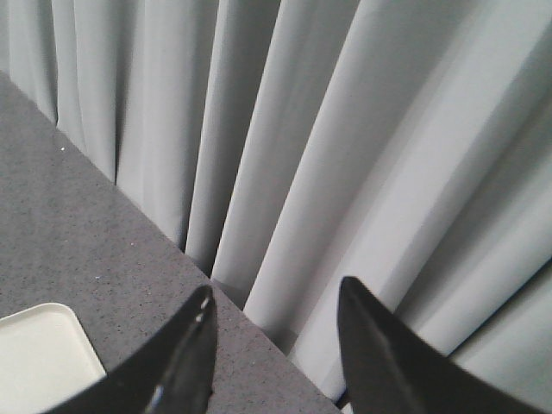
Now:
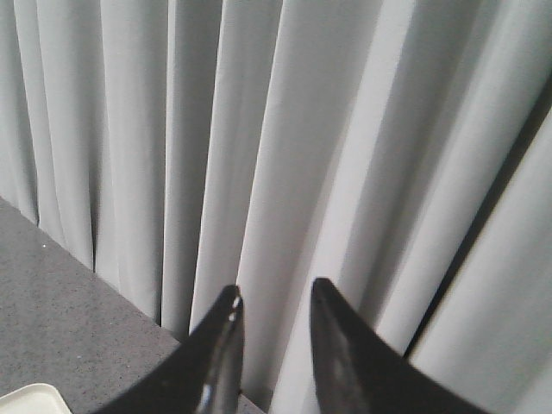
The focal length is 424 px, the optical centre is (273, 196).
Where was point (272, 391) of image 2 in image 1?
[296, 334]
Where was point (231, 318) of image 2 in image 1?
on the gripper
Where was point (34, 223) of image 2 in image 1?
[52, 122]
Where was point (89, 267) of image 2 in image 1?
[110, 179]
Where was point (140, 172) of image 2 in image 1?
[177, 80]
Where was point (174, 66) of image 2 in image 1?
out of view
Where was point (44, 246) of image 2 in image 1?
[62, 149]
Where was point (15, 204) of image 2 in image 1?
[33, 97]
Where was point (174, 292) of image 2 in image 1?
[203, 221]
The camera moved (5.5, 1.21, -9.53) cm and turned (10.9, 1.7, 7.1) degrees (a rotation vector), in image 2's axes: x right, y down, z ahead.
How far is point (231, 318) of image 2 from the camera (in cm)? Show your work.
Same point in image 1: it moves with the camera, so can't triangulate
Depth by eye ≈ 9.0 cm
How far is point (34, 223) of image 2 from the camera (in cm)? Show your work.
Same point in image 1: (52, 122)
Lens distortion: small
Corrected for the turn = (52, 122) rotated by (-10.9, -1.7, -7.1) degrees = (35, 231)
Disparity in y = 231 − 223 = 8 px, too small to triangulate
Depth by eye ≈ 98.4 cm
